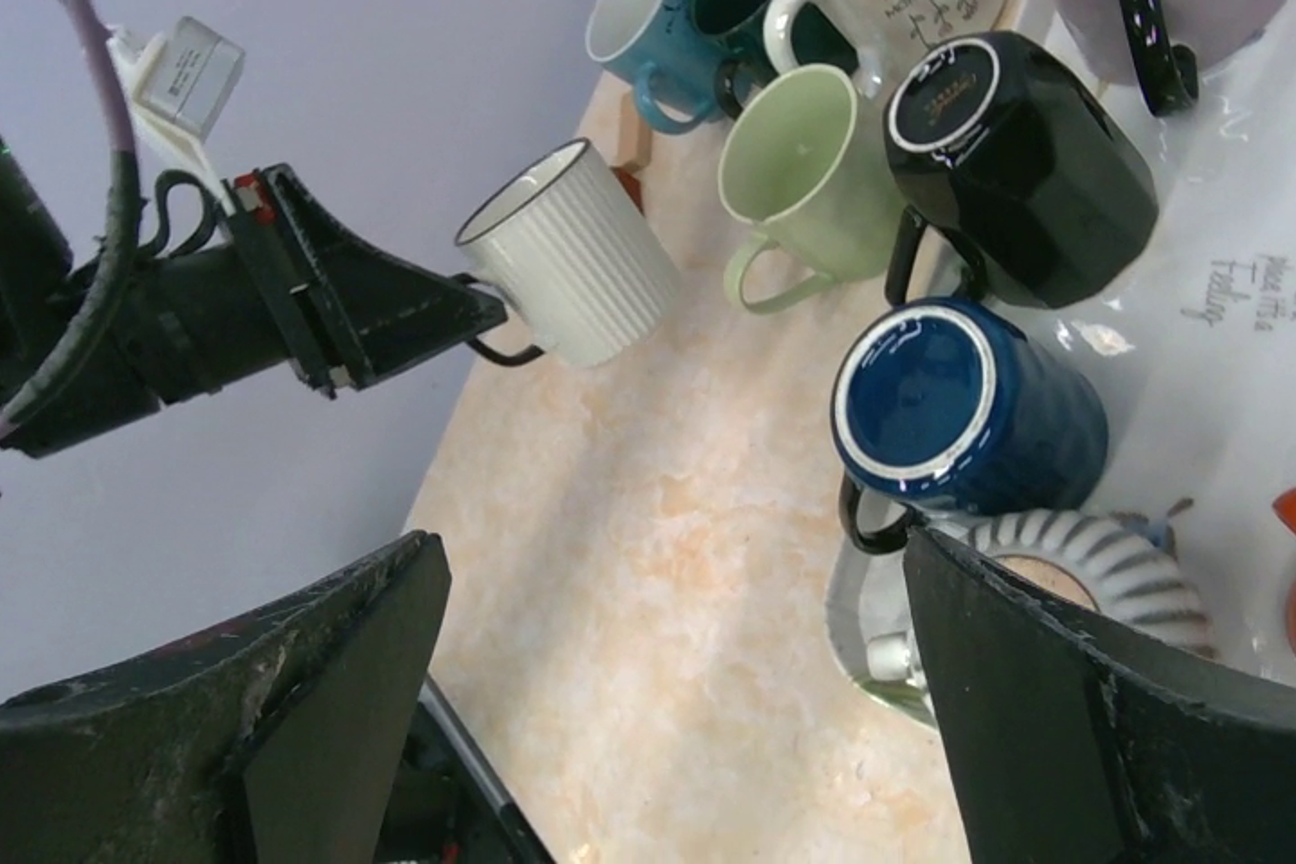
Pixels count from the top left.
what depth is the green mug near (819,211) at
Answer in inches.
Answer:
It's about 15.1 in away.
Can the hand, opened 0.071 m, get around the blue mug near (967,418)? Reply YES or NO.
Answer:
NO
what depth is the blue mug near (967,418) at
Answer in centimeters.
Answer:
That's 28.3 cm.
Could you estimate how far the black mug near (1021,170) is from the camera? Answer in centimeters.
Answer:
About 28.9 cm from the camera.
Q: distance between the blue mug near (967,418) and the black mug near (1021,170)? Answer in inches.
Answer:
3.8 in
